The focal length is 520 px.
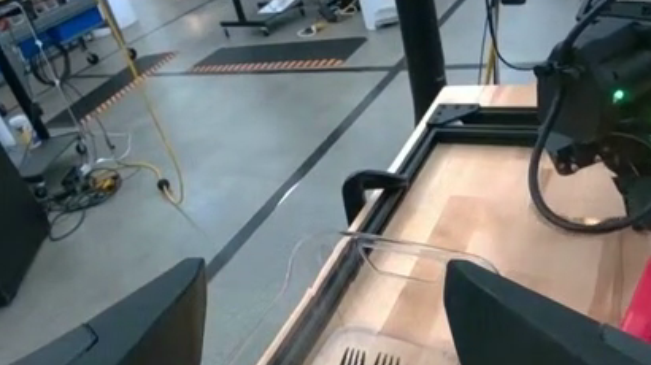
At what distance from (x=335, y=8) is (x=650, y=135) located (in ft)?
13.95

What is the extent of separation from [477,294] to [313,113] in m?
2.90

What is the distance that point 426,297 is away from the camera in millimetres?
502

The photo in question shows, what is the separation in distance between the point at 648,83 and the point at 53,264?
2412 mm

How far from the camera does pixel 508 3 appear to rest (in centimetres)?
105.7

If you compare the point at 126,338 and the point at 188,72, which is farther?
the point at 188,72

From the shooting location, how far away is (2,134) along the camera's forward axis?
3202mm

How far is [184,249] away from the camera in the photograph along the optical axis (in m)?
2.13

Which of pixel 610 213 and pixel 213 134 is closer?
pixel 610 213

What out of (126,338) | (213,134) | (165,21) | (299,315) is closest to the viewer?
(126,338)

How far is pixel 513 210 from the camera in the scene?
58.4 cm

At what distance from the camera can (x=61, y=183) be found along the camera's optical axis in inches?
113.33

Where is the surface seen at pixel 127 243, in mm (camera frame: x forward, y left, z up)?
(2270, 902, -279)

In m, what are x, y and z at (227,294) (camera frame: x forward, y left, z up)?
(1.846, 0.358, -0.408)

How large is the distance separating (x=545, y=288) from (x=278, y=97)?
2.92 metres

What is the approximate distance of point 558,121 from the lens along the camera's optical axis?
0.41m

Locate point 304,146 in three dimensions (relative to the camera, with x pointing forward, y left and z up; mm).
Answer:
(2666, 117, 184)

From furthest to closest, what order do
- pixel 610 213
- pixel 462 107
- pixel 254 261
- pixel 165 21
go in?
pixel 165 21 > pixel 254 261 > pixel 462 107 > pixel 610 213

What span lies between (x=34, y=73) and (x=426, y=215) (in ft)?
12.38

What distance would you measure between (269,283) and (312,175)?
27.76 inches

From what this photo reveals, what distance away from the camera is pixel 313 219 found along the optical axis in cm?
212.6

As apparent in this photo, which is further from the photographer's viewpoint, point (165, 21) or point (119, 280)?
point (165, 21)

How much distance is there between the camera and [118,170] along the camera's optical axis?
2889mm
